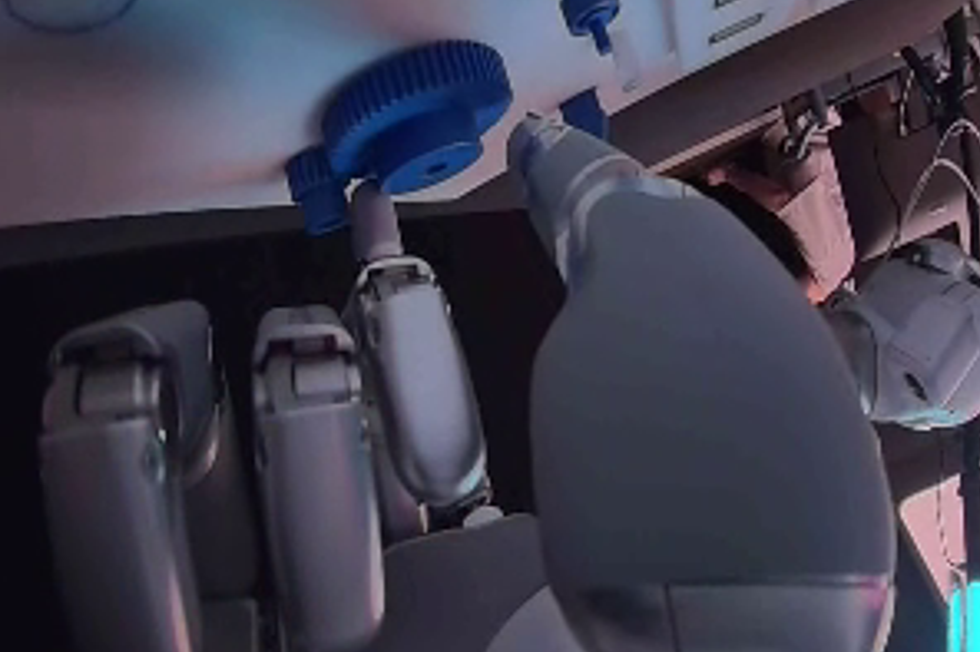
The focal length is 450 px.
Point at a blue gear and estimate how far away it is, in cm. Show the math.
Position in the image: (415, 117)
Edges: (327, 156), (507, 79)
Size in pixels = √((507 - 327)² + (156 - 79)²) = 196 px
True size ≈ 5.6 cm
Distance from the camera = focal length × true size / size in pixels = 450 × 5.6 / 196 = 12.9 cm
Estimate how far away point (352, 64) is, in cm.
10.8
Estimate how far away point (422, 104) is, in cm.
11.9
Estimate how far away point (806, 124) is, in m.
1.117
